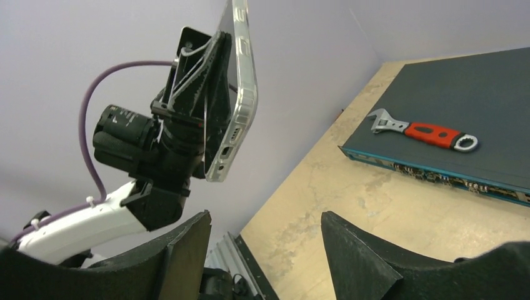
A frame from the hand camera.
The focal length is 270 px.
> Compute the distance between the fingertips and the phone at (223,140).
[1] 21 mm [2] 40 mm
2
> How distant is the red handle at (442,137) from the gripper fingertips?
[1] 448 mm [2] 264 mm
1
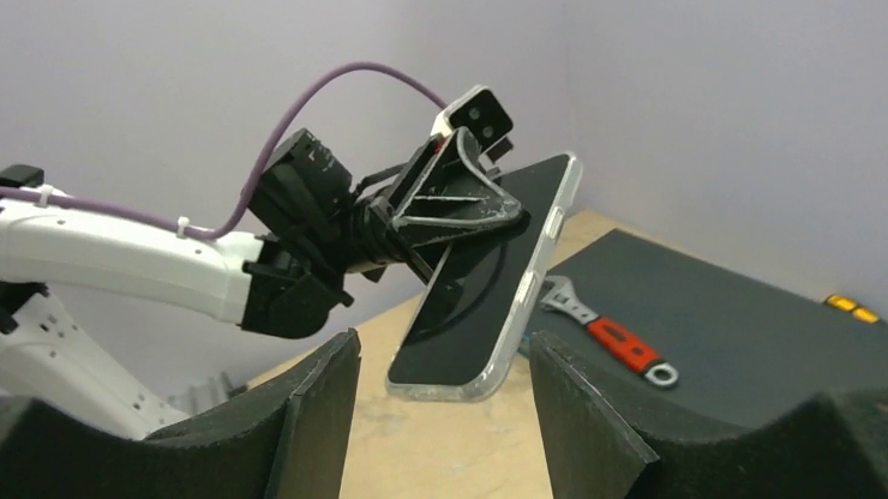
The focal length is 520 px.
> Compute the distance between the fingertips and the phone at (462,340).
[1] 90 mm [2] 44 mm [3] 186 mm [4] 383 mm
1
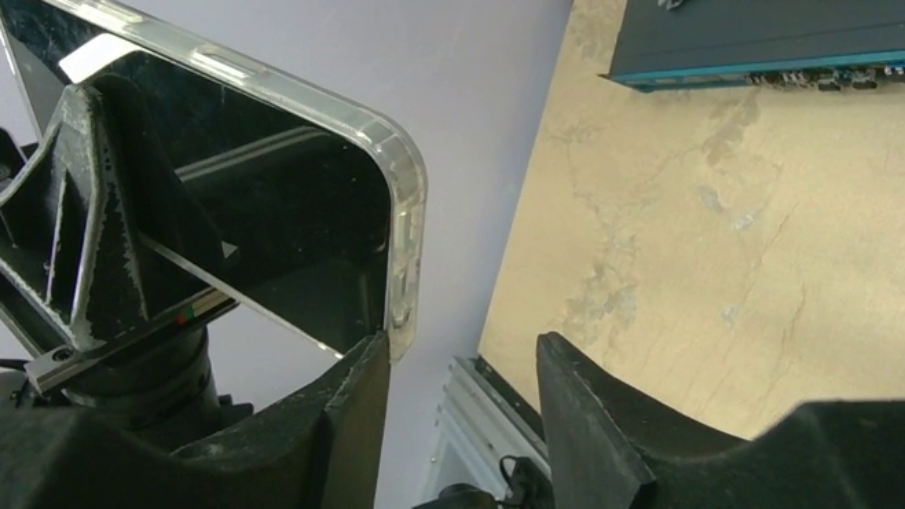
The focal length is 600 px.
> Compute the distance between the fingertips and the phone at (297,165).
[1] 22 mm [2] 83 mm [3] 53 mm [4] 34 mm
3
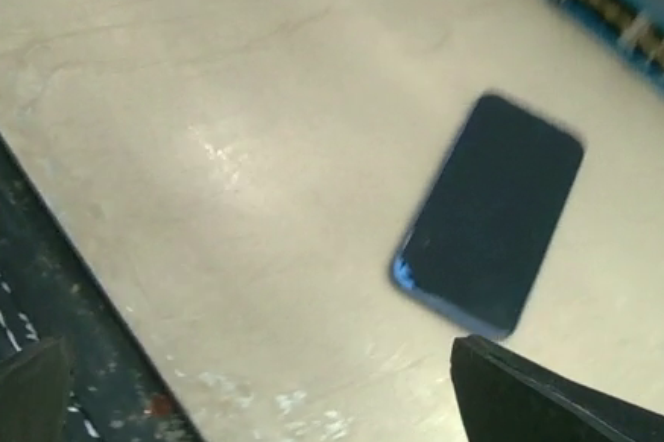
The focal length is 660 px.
> Compute the distance between the fingertips and the phone at (476,242).
[1] 236 mm [2] 1911 mm [3] 951 mm [4] 474 mm
1
